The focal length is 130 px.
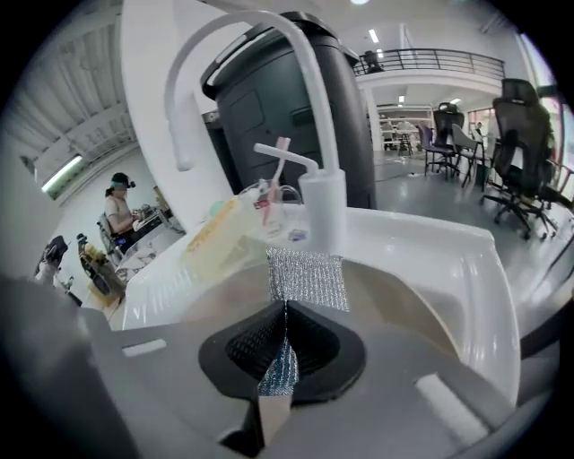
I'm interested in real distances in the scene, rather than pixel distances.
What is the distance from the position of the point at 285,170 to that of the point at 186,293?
457mm

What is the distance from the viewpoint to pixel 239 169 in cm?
54.9

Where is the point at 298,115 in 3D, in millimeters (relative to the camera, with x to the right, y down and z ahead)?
(32, -333, 311)

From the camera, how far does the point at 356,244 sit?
0.192 metres

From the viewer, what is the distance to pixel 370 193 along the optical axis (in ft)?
1.318

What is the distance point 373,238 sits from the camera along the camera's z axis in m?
0.187

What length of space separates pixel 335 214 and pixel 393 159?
3.556 meters

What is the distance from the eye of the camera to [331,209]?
15.4 centimetres

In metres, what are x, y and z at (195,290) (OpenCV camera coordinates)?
(-0.210, 0.133, 0.261)

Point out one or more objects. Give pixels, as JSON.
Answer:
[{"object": "scrubber", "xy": [308, 278]}]

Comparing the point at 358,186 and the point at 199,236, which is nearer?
the point at 199,236

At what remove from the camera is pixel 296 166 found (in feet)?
1.343

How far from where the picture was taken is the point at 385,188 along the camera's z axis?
56.11 inches

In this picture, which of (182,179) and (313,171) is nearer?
(313,171)

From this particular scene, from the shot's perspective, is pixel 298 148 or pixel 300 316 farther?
pixel 298 148

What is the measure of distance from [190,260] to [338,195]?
0.309 meters

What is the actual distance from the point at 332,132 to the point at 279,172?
123 millimetres

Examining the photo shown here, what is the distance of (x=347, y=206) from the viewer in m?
0.422
